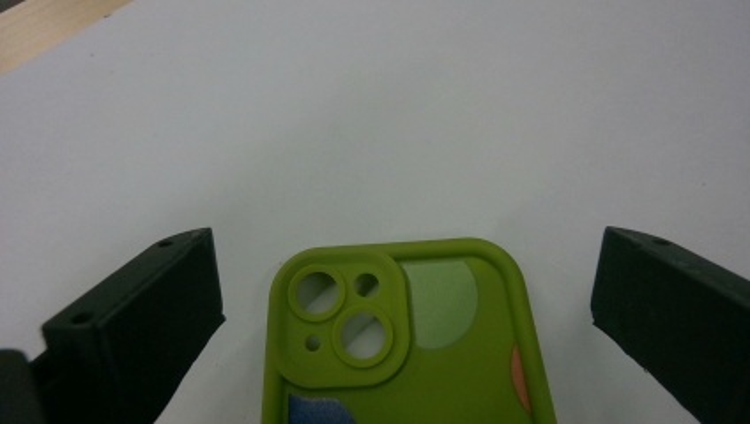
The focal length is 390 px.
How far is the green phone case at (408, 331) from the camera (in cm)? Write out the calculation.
Real size ≈ 7.7 cm
Edge pixels: (267, 331), (535, 331)
Size in pixels = 535 - 267 = 268 px
Depth = focal length × real size / size in pixels = 390 × 7.7 / 268 = 11.2 cm
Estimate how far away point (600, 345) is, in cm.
12.0
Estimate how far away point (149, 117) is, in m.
0.17
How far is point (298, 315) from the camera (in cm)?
11.4
